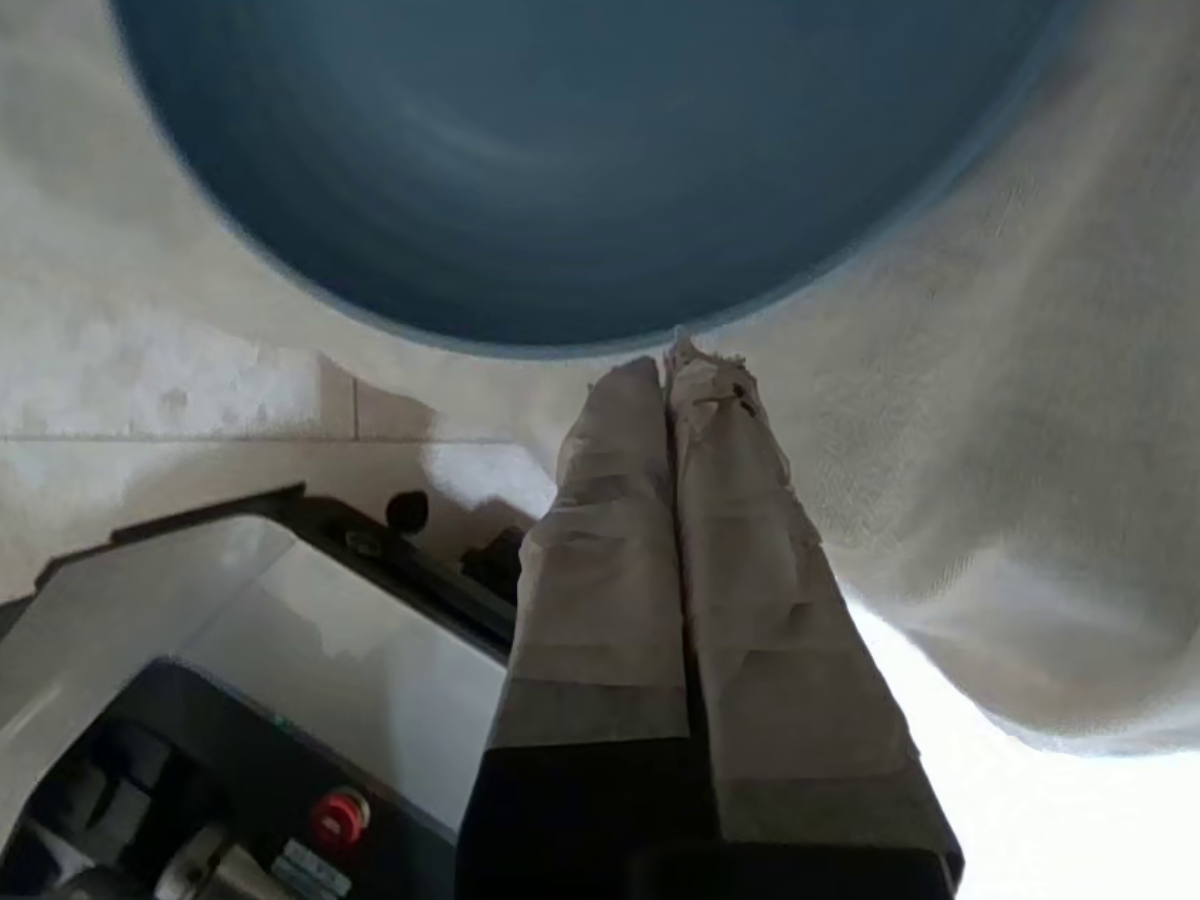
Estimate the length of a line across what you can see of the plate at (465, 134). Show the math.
Actual size ≈ 15.7 cm
Endpoints: (166, 134), (993, 134)
Size in the image = 993 − 166 = 827 px
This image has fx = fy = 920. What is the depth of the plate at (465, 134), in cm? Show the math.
Distance from the camera = focal length × actual size ÷ size in the image = 920 × 15.7 ÷ 827 = 17.5 cm
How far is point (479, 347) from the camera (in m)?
0.177
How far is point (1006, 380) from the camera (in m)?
0.161
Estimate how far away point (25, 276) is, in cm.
81.2
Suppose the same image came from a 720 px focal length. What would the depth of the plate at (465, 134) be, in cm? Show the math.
Distance from the camera = focal length × actual size ÷ size in the image = 720 × 15.7 ÷ 827 = 13.7 cm
